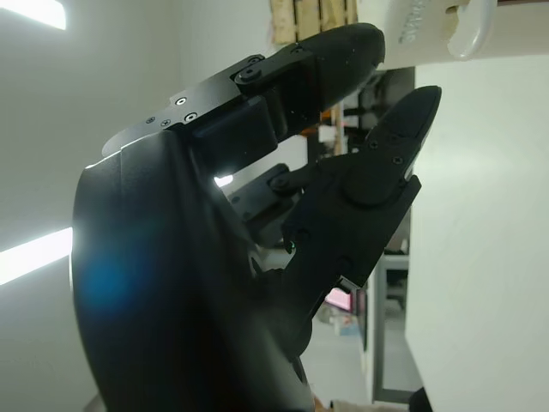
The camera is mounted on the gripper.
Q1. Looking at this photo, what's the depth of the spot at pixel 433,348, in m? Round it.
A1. About 0.50 m

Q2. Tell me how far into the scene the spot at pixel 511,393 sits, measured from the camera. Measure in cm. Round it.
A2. About 27 cm

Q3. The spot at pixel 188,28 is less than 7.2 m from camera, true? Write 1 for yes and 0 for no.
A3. 1

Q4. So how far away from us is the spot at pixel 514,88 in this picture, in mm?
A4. About 259 mm

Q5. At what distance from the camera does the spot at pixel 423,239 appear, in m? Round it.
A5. About 0.54 m

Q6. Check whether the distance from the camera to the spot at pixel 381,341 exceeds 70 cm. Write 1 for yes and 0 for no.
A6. 1

